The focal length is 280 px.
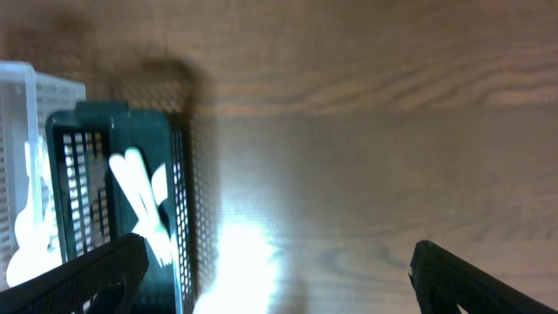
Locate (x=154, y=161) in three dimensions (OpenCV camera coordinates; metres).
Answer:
(-0.160, 0.008, 0.370)

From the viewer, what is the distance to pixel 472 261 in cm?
37.9

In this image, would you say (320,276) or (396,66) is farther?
(320,276)

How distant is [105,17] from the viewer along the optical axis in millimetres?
354

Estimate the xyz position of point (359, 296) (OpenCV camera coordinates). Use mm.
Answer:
(116, 197, 392)

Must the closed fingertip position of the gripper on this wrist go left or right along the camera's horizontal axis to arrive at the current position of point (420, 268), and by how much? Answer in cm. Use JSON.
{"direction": "right", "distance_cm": 4.6}

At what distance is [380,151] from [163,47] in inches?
12.08

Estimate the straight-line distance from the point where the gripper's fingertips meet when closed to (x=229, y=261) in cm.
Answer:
32.4

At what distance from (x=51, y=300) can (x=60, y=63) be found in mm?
411

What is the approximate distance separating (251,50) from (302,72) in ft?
0.227

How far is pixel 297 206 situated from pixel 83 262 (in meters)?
0.318

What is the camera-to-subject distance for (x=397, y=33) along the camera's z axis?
0.344 metres

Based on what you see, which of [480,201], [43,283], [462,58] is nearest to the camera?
[43,283]

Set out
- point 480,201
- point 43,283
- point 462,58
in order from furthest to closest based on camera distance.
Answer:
point 480,201, point 462,58, point 43,283

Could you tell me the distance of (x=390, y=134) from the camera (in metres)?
0.361

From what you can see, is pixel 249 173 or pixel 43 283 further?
pixel 249 173

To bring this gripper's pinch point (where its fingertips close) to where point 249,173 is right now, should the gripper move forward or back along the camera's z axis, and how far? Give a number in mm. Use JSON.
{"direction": "forward", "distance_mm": 280}

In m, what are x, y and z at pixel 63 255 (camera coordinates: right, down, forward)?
(-0.234, 0.109, 0.307)

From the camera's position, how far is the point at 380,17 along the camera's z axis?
34.3 cm

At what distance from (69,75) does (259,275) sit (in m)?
0.367

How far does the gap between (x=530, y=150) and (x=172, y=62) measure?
47.0 centimetres

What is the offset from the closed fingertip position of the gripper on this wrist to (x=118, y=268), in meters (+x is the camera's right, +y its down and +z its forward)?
(-0.046, -0.002, -0.013)

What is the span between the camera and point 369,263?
385 millimetres

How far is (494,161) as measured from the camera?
360mm

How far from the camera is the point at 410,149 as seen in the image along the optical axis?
14.26 inches

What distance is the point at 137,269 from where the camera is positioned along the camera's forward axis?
93 mm

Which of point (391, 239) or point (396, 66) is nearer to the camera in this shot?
point (396, 66)
